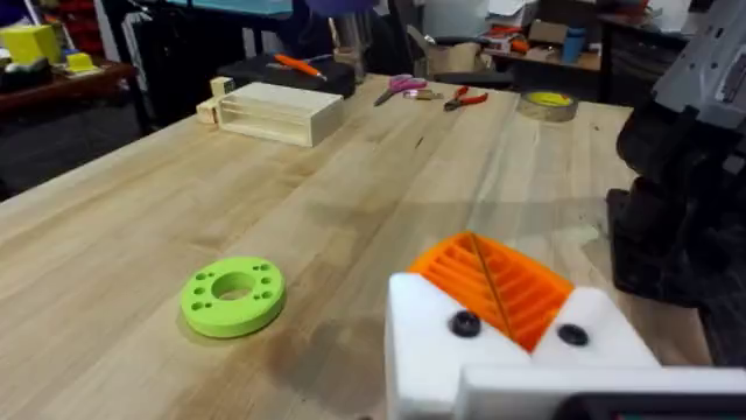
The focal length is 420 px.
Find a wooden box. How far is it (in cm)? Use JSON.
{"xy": [274, 111], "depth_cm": 68.4}
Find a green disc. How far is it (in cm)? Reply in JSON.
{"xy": [234, 295], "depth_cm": 39.1}
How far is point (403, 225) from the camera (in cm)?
49.4
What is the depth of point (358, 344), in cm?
35.1
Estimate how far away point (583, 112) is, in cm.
81.5
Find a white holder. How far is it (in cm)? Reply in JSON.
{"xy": [431, 351], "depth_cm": 10.4}
